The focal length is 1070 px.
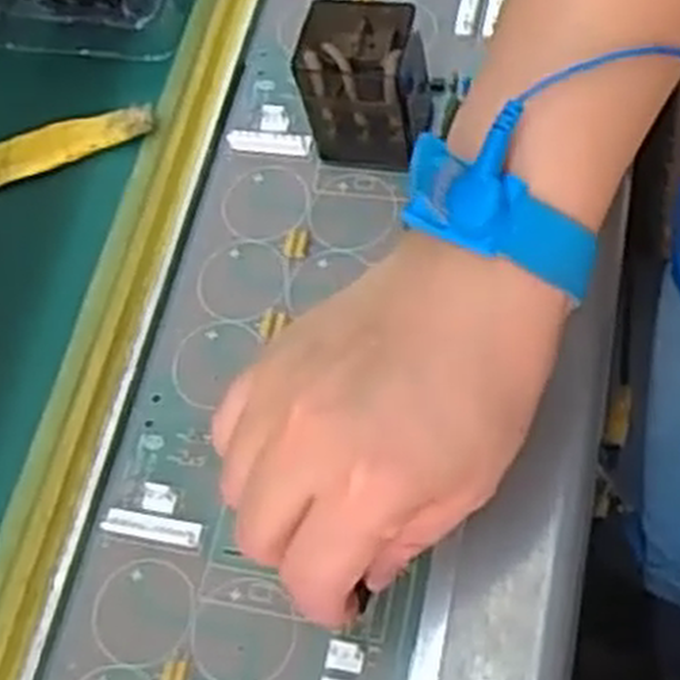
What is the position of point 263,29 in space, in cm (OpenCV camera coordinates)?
(-3.5, -14.1, 47.8)

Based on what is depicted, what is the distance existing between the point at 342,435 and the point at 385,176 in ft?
0.577

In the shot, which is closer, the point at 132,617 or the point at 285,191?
the point at 132,617

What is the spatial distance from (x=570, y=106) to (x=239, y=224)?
0.178m

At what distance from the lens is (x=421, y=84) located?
0.444m

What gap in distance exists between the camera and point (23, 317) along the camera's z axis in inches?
17.01

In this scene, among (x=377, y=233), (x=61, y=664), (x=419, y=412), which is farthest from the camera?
(x=377, y=233)

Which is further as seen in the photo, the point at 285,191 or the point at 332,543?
the point at 285,191

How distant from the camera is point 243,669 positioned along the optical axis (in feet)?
1.195

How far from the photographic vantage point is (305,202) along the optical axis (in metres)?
0.438

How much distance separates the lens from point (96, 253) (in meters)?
0.435

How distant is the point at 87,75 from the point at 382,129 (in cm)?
14.2

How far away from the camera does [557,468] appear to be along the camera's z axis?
1.149 feet

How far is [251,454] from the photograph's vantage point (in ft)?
1.020

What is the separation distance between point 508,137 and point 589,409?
10.8cm

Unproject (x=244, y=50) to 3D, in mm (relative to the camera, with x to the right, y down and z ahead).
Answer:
(-43, -130, 474)

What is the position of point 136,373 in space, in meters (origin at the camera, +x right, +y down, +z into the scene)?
(-0.079, 0.013, 0.419)

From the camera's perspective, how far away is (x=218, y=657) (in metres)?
0.368

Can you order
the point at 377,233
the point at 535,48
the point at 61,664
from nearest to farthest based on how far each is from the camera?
1. the point at 535,48
2. the point at 61,664
3. the point at 377,233

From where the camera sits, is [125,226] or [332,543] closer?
[332,543]

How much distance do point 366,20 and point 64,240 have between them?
0.153m

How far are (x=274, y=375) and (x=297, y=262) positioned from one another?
123mm

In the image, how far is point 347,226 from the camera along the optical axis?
426mm
